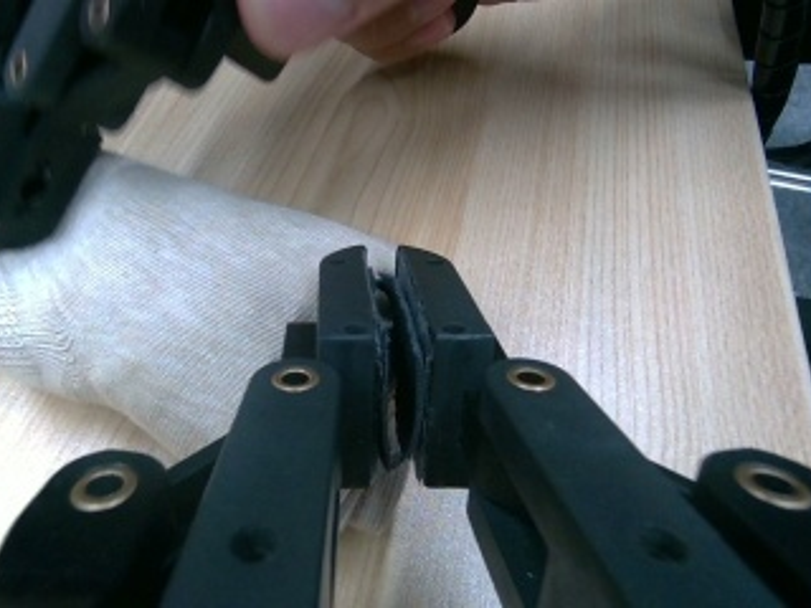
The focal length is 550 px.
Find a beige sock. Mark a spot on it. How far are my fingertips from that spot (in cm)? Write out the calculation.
Where the fingertips would meet: at (391, 314), depth: about 11.2 cm
Beige sock: at (135, 312), depth: about 9.7 cm
Ahead = object depth - fingertip depth = 9.7 - 11.2 = -1.5 cm
Right of the fingertips: about -4.6 cm
Down from the fingertips: about 0.0 cm
Total distance = sqrt(ahead^2 + right^2 + down^2) = sqrt((-1.5)^2 + (-4.6)^2 + 0.0^2) = 4.8 cm
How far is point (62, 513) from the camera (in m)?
0.053
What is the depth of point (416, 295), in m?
0.089
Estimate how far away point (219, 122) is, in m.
0.170
